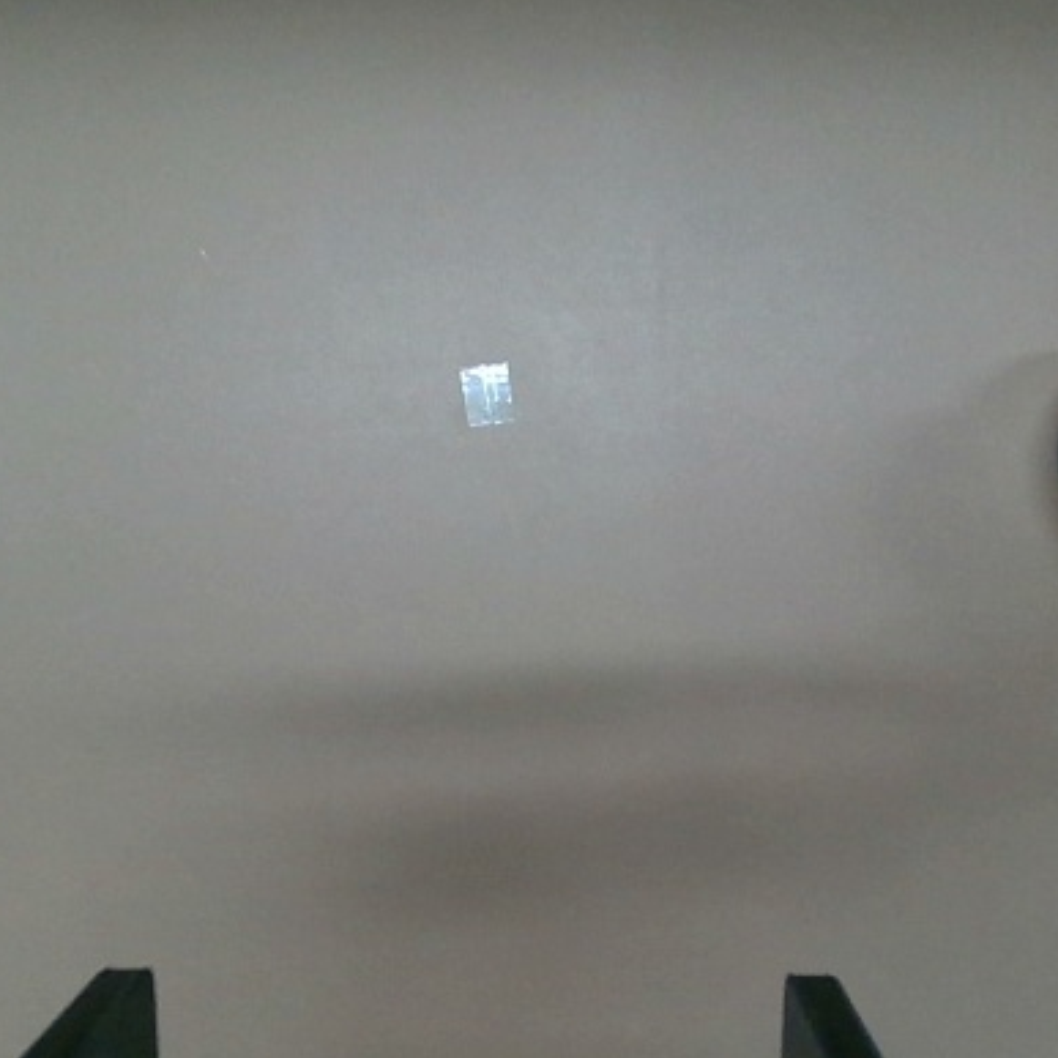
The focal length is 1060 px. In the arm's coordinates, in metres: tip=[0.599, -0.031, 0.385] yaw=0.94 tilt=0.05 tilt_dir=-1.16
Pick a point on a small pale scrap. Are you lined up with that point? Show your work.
Small pale scrap: pixel (487, 392)
Going straight down, the gripper lands at: (540, 618)
Error right in the image ≈ -0.024 m
Error up in the image ≈ 0.116 m
Image right, in the arm's axes = (cos(yaw), sin(yaw)) = (cos(0.94), sin(0.94)) = (0.590, 0.808)
Image up, in the arm's axes = (-sin(yaw), cos(yaw)) = (-0.808, 0.590)
Move = error right * image right + error up * image up = -0.024 * (0.590, 0.808) + 0.116 * (-0.808, 0.590) = (-0.108, 0.049) m
Target = tip + move = (0.599, -0.031) + (-0.108, 0.049) = (0.491, 0.018) m
Length of the move = sqrt((-0.108)^2 + 0.049^2) = 0.119 m
Lined up (within 0.02 m)? 0.119 >= 0.02, so no
